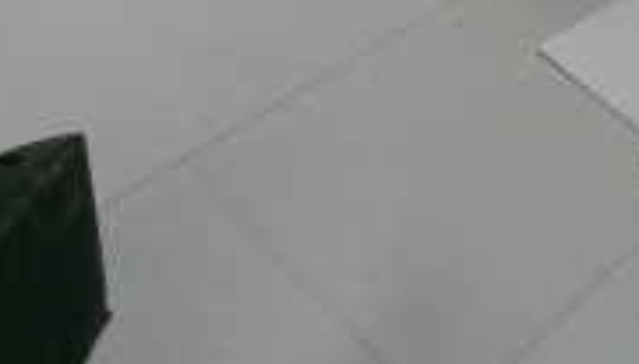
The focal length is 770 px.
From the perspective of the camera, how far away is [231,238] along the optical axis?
0.183 meters

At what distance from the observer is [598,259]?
184mm

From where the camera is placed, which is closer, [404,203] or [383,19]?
[404,203]

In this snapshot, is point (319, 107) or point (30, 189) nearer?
point (30, 189)

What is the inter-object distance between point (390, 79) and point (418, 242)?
5.5 centimetres

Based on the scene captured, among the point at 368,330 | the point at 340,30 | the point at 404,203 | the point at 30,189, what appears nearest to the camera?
the point at 30,189

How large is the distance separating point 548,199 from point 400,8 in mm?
79

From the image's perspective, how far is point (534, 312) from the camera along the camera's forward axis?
6.85 inches

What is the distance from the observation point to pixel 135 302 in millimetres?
170

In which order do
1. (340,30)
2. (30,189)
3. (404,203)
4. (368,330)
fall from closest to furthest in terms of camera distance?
(30,189)
(368,330)
(404,203)
(340,30)

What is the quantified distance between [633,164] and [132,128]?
0.435 feet

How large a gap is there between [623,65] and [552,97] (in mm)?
27

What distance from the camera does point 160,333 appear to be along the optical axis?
0.166 metres

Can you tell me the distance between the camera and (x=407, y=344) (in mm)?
167

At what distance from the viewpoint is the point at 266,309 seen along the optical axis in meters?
0.171

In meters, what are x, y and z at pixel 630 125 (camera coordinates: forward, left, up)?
(0.214, -0.087, 0.015)

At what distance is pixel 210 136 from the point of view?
0.664 feet

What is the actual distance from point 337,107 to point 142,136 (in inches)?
2.05

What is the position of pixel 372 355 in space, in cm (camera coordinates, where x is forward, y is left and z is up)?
(16.5, -1.2, -3.8)

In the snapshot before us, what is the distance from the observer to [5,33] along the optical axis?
22.2cm

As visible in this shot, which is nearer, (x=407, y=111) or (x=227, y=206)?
(x=227, y=206)

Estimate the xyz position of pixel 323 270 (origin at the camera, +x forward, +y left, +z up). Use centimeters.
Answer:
(17.8, -0.1, -2.1)

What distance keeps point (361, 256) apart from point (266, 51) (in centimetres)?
7.3
